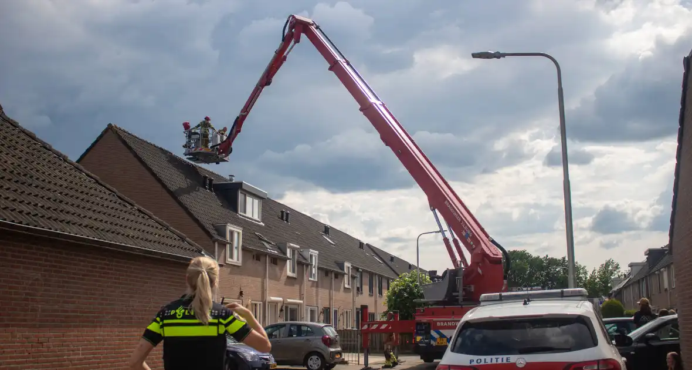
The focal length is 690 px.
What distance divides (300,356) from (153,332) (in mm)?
17617

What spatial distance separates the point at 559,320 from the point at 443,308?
10.6 metres

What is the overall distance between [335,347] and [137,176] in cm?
1123

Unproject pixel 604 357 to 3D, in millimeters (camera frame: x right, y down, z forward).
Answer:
(2230, 1482, 5902)

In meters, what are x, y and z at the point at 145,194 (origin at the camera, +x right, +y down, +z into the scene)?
(-8.00, 0.39, 27.28)

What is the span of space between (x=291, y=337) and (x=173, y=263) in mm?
7454

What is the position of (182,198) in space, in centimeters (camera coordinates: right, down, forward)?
(-654, 55, 2745)

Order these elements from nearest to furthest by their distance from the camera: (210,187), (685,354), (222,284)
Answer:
(685,354) < (222,284) < (210,187)

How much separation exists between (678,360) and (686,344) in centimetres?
58

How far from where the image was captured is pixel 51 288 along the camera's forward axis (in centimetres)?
1170

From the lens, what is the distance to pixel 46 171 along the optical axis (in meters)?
13.7

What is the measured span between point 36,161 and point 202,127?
16380mm

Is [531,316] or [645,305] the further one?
[645,305]

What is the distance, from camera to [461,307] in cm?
1662

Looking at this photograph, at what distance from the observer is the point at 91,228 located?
42.4 ft

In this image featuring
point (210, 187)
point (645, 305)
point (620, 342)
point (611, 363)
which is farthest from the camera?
point (210, 187)

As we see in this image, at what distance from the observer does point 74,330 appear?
12297mm

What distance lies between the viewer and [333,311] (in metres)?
39.8

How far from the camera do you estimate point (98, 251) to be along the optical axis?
12922mm

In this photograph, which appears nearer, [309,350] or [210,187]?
[309,350]

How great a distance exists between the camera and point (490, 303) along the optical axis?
8.37 meters

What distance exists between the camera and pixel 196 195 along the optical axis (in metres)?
29.4

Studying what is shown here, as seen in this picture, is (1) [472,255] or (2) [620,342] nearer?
(2) [620,342]
